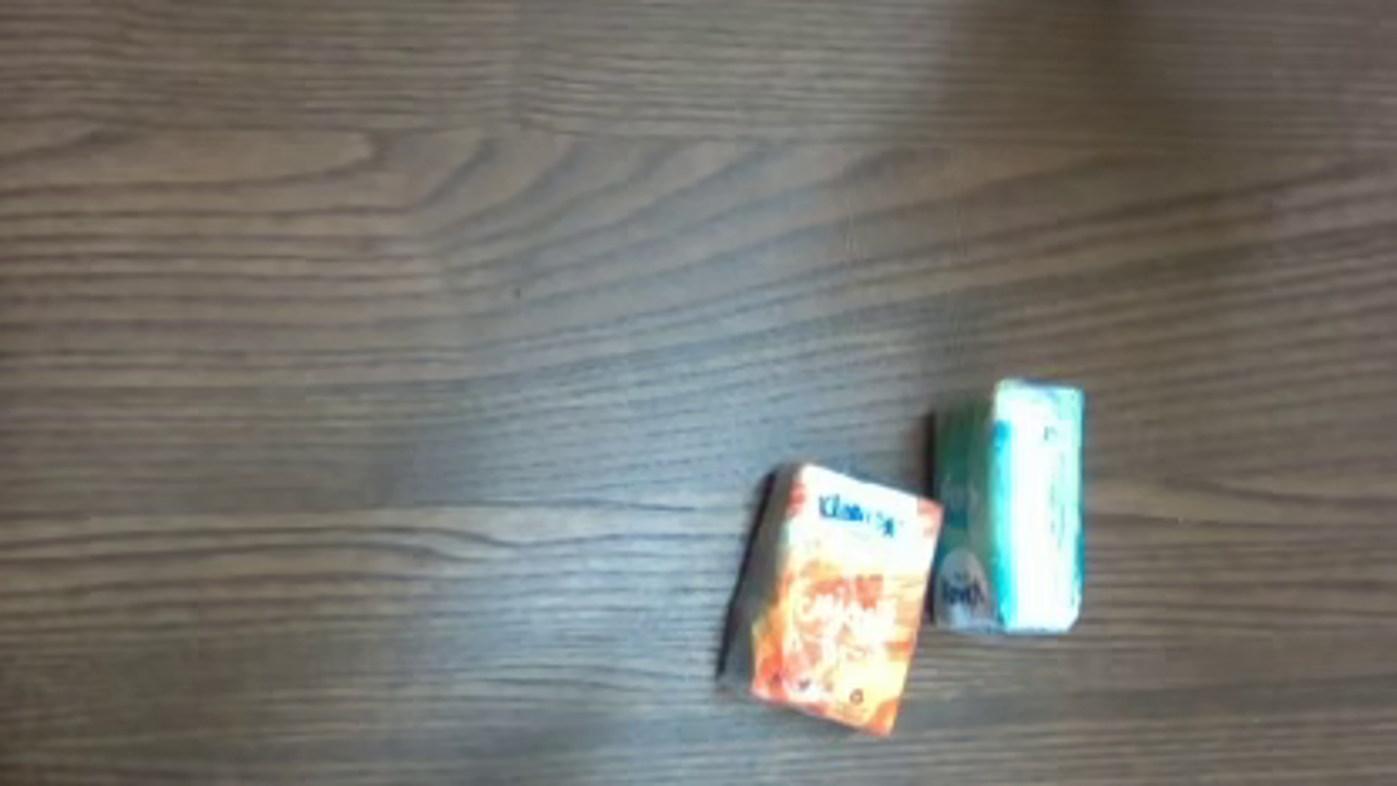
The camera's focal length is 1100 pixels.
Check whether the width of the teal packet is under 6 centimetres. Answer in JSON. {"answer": true}
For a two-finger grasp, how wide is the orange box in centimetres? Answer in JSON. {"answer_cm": 5.5}
